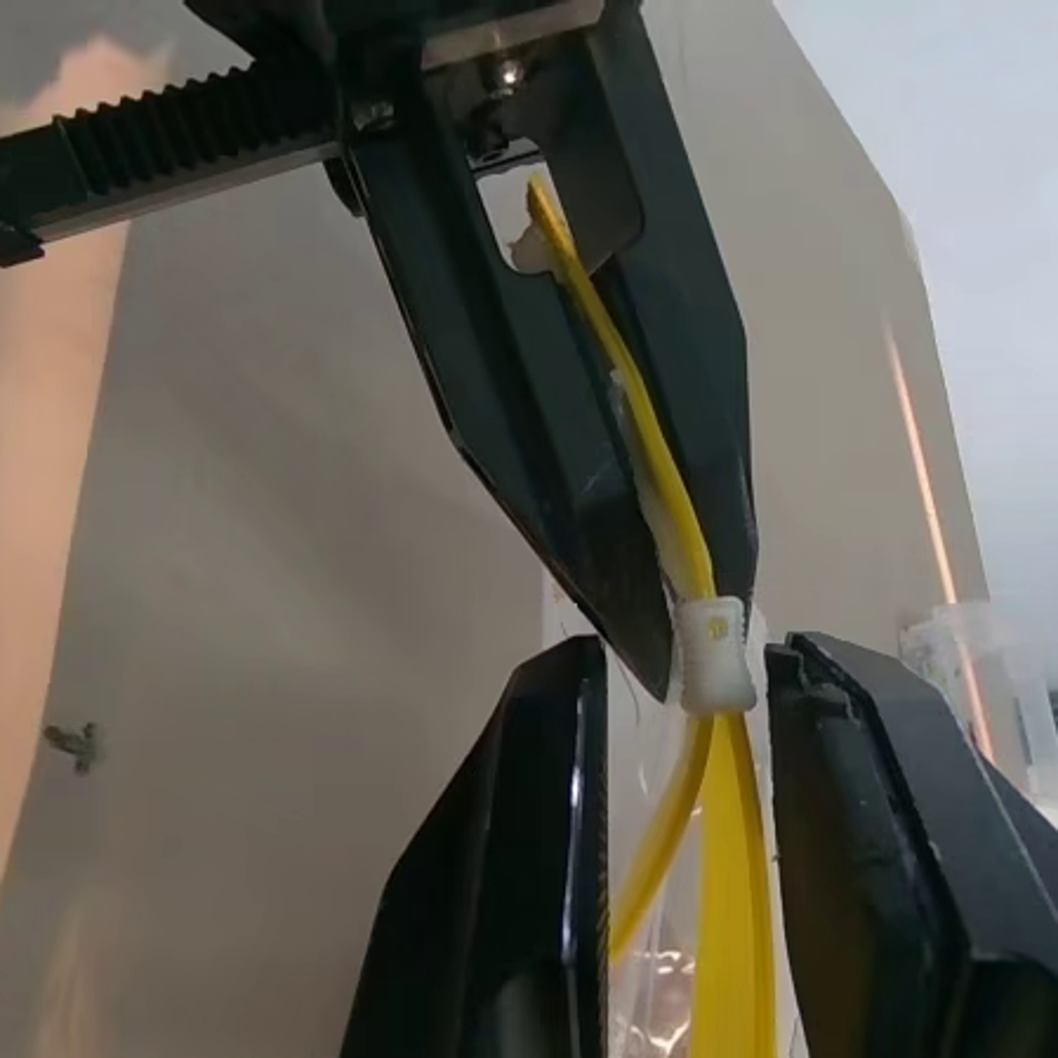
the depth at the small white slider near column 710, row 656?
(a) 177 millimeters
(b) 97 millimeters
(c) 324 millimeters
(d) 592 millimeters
b
